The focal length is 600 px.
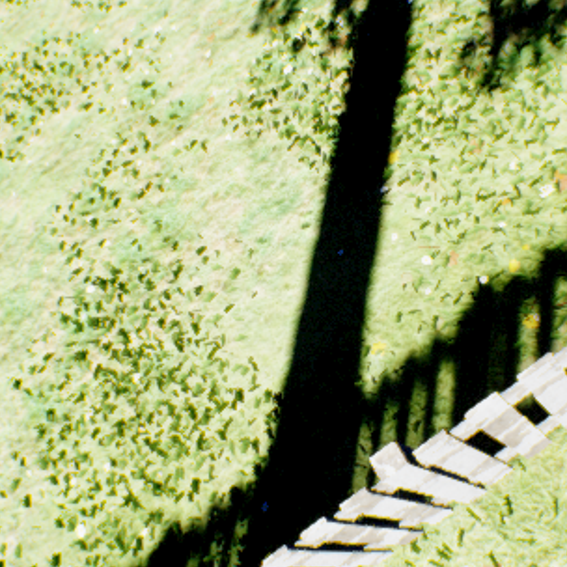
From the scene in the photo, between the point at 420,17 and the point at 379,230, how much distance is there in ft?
6.80

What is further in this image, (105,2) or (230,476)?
(105,2)

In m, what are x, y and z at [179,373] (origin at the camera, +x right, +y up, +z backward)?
(-0.89, -0.79, -5.27)

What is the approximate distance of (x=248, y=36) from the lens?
21.6 ft

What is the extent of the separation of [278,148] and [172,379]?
2.34 m

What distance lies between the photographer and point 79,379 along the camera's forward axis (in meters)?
5.97

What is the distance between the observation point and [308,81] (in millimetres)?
5787

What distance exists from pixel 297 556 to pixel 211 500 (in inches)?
73.4

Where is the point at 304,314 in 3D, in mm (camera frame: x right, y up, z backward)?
(185, -244, -4781)

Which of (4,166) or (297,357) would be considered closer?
(297,357)

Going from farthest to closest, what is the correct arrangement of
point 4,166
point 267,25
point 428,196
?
point 4,166 → point 267,25 → point 428,196

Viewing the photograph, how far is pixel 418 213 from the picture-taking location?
4545 millimetres

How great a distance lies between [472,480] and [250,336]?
223 centimetres

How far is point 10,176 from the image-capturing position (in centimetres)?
830

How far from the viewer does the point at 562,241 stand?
381 cm

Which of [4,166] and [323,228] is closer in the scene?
[323,228]

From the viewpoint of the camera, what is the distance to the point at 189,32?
286 inches

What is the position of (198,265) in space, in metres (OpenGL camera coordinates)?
(-0.78, 0.17, -5.66)

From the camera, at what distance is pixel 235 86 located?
637 centimetres

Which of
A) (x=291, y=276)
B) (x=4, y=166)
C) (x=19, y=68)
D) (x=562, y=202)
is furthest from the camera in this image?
(x=19, y=68)

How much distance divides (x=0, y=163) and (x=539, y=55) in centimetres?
721

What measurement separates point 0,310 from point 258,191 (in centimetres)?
364

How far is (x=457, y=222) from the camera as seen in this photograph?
4.32 meters
